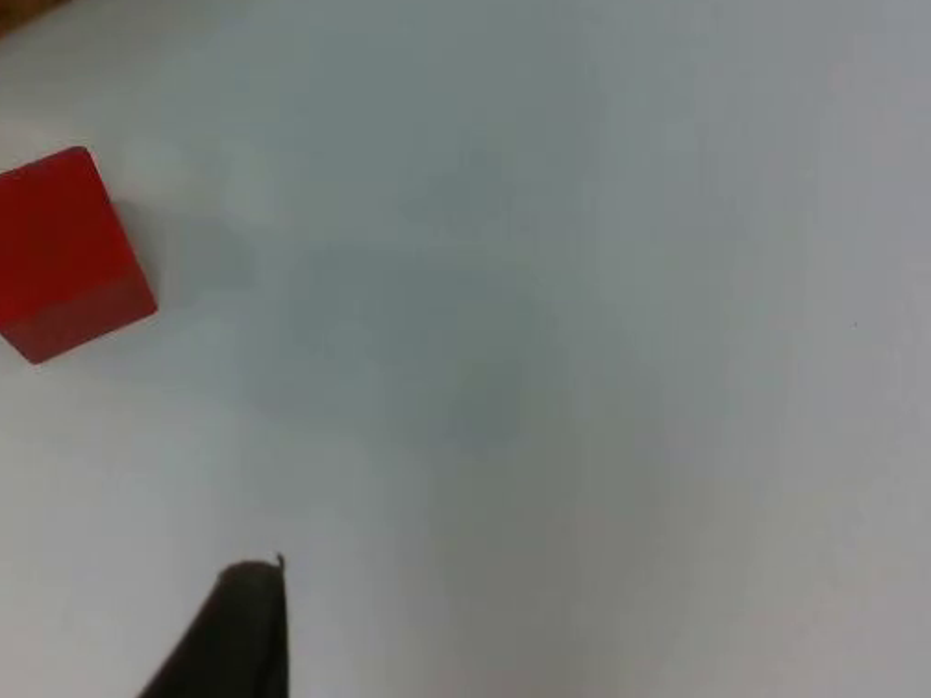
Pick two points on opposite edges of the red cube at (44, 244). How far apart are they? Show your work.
Real size ≈ 6.3 cm
Opposite edges: (13, 171), (86, 342)
Apparent size = √((86 − 13)² + (342 − 171)²) = 186 px
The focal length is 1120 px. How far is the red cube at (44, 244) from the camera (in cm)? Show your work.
Depth = focal length × real size ÷ apparent size = 1120 × 6.3 ÷ 186 = 37.9 cm
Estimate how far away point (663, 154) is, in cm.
42.3
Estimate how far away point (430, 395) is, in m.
0.396
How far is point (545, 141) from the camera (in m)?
0.424
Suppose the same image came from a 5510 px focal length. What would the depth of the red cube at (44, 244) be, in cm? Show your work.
Depth = focal length × real size ÷ apparent size = 5510 × 6.3 ÷ 186 = 186.6 cm
